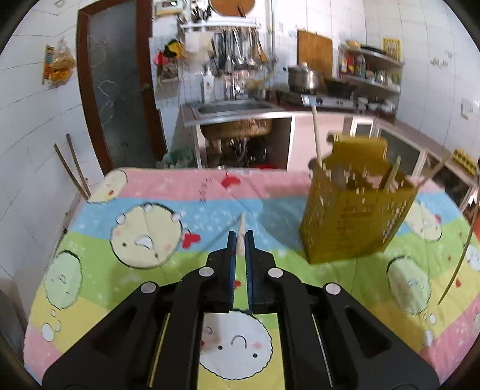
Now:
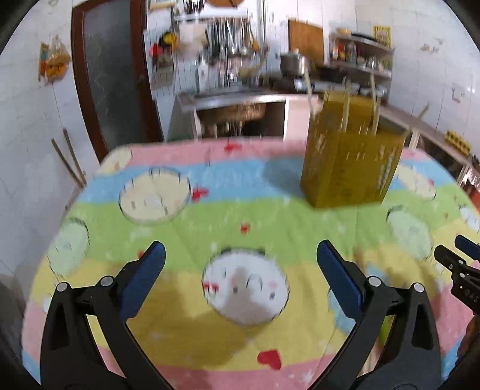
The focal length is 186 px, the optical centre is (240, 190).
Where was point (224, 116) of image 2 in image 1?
[228, 131]
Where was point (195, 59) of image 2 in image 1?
[200, 69]
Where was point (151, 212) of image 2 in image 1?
[141, 255]
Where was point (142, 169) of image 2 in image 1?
[135, 200]
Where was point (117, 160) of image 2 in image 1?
[112, 184]
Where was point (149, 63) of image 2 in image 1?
[154, 72]
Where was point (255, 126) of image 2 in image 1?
[260, 140]
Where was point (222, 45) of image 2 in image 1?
[229, 55]
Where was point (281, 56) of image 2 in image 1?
[289, 69]
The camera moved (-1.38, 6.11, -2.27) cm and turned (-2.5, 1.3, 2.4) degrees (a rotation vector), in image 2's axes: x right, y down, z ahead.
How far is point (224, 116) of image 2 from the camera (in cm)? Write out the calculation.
Same point in image 1: (228, 131)
Lens distortion: too large to triangulate
Depth by eye ≈ 101.5 cm
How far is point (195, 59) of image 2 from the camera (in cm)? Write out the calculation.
Same point in image 1: (200, 69)
Lens distortion: too large to triangulate
Depth by eye ≈ 111.9 cm
